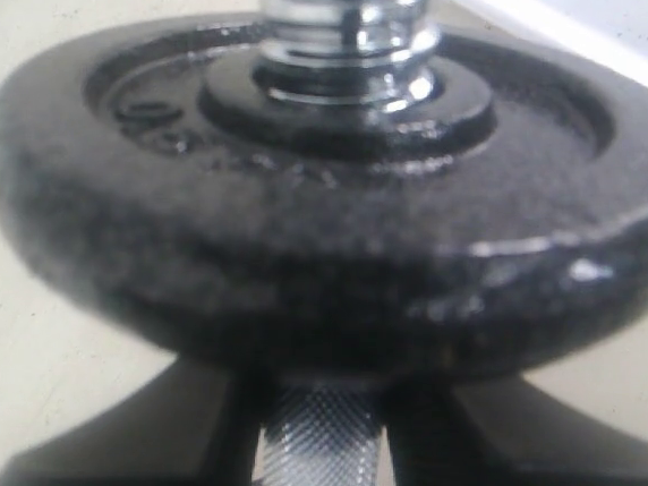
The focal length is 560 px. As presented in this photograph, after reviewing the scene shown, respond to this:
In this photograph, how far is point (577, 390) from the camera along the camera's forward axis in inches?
8.44

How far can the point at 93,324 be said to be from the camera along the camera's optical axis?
0.267 m

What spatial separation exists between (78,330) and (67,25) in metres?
0.162

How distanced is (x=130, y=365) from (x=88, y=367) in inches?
0.85

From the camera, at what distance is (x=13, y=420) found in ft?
0.881

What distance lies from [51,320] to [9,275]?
0.113 ft

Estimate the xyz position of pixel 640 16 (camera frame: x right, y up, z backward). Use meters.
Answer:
(0.131, 0.094, -0.229)

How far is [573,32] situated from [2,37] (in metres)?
0.294

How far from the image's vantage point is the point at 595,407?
212mm

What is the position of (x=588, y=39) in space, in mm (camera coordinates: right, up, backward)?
(111, 86, -233)

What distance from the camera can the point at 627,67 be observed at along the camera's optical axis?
0.750 ft

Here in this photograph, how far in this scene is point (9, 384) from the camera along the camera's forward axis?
0.272 meters

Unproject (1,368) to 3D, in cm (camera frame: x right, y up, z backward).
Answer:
(-15.5, -6.0, -27.4)

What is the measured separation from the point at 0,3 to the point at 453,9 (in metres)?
0.250

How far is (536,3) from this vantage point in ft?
0.788

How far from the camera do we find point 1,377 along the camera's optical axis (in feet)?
0.897

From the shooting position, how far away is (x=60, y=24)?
298 mm
